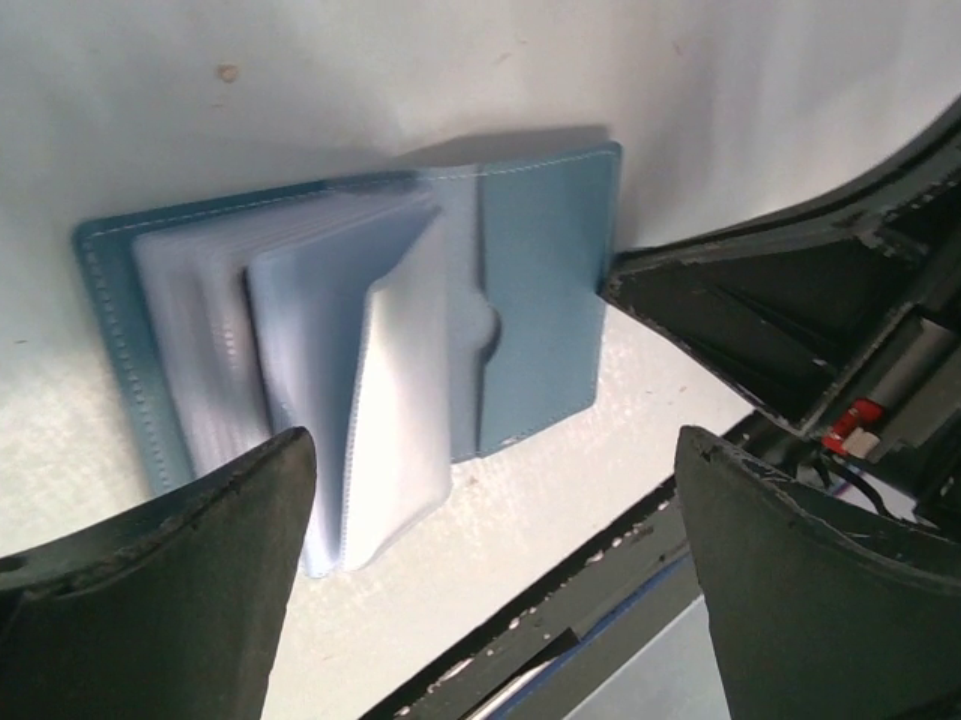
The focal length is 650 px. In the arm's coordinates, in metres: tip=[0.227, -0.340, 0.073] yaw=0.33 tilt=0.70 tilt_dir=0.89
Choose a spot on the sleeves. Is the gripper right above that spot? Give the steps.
Sleeves: at (358, 377)
Going straight down, the gripper lands at: (412, 370)
Gap right in the picture ≈ -0.018 m
Gap up in the picture ≈ 0.007 m
Picture right, in the arm's axes = (cos(yaw), sin(yaw)) = (cos(0.33), sin(0.33)) = (0.946, 0.324)
Picture up, in the arm's axes = (-sin(yaw), cos(yaw)) = (-0.324, 0.946)
Move = gap right × picture right + gap up × picture up = -0.018 × (0.946, 0.324) + 0.007 × (-0.324, 0.946) = (-0.019, 0.001) m
Target = tip + move = (0.227, -0.340) + (-0.019, 0.001) = (0.208, -0.339) m
Distance to move = √((-0.019)² + 0.001²) = 0.019 m
Lined up (within 0.02 m)? 0.019 < 0.02, so yes
